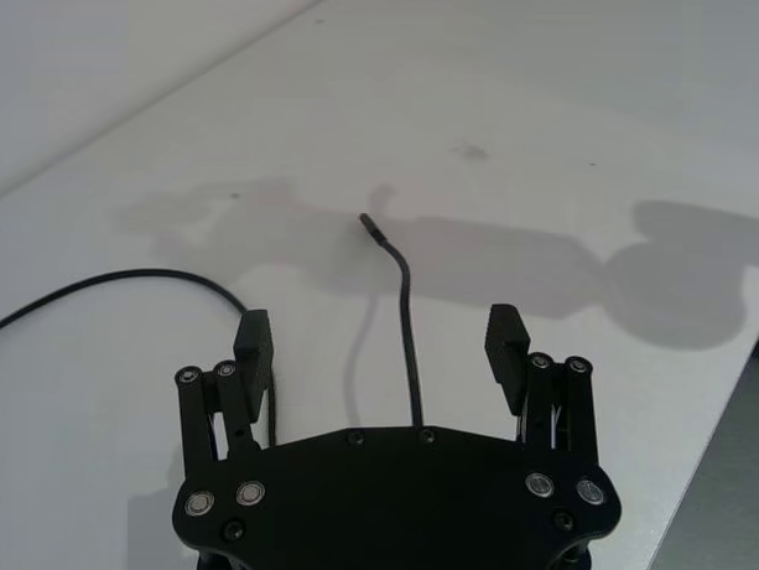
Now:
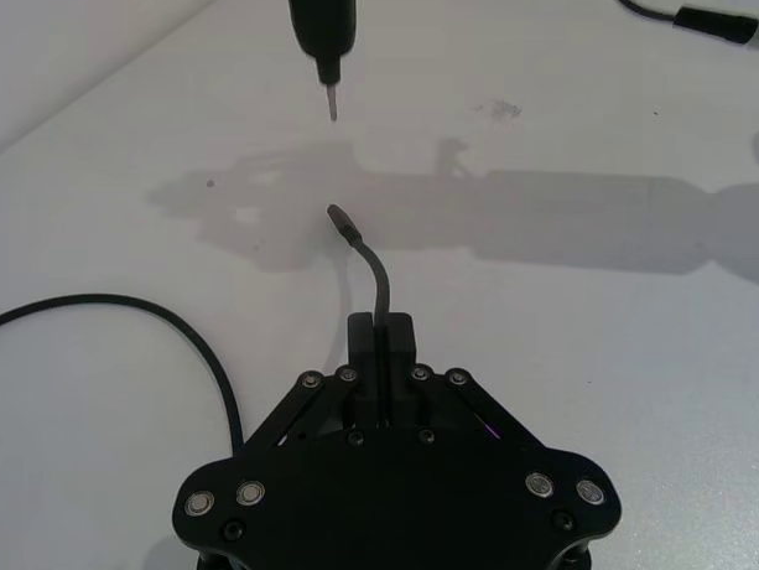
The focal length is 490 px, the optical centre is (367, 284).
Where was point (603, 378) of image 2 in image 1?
hidden
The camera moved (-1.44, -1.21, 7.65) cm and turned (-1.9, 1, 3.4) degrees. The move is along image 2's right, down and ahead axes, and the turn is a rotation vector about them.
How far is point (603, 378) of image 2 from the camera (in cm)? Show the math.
Same point in image 1: hidden, so can't triangulate
Estimated depth ≈ 21.6 cm
